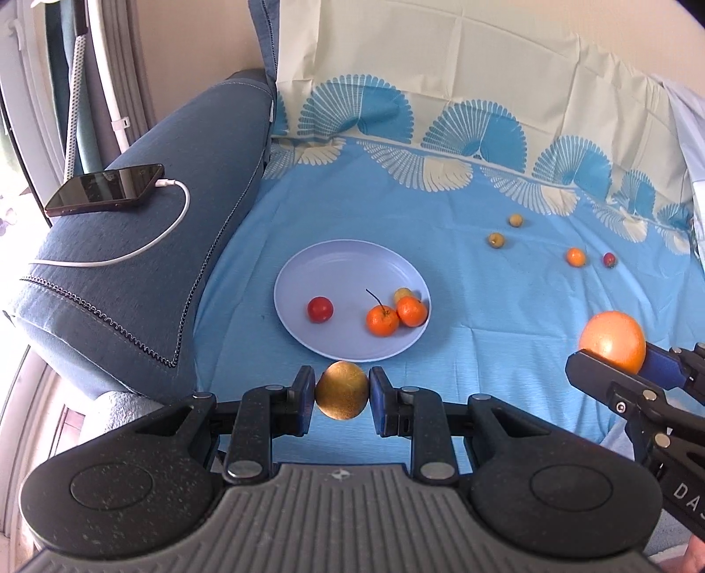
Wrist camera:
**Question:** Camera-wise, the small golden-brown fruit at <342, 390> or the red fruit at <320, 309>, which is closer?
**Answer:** small golden-brown fruit

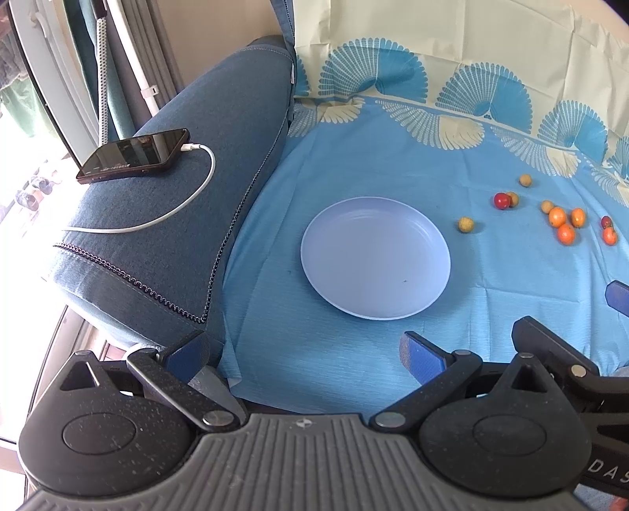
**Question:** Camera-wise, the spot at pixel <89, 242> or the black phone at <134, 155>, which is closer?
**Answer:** spot at pixel <89, 242>

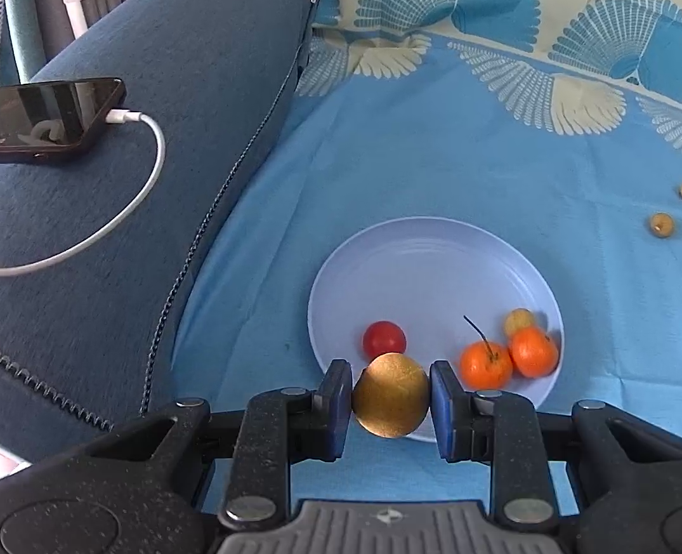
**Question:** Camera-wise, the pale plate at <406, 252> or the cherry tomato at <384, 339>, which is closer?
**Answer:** cherry tomato

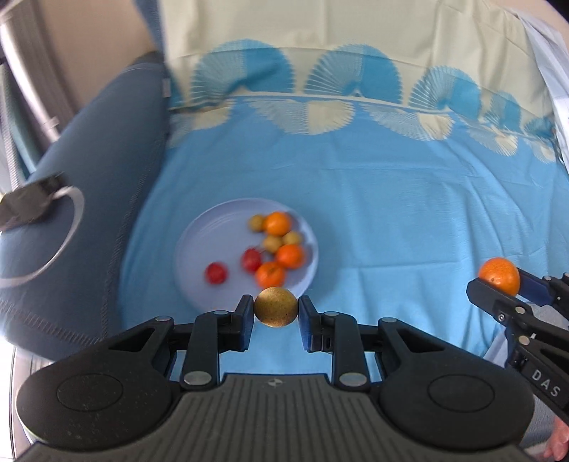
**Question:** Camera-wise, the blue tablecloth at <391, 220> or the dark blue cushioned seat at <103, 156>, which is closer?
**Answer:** dark blue cushioned seat

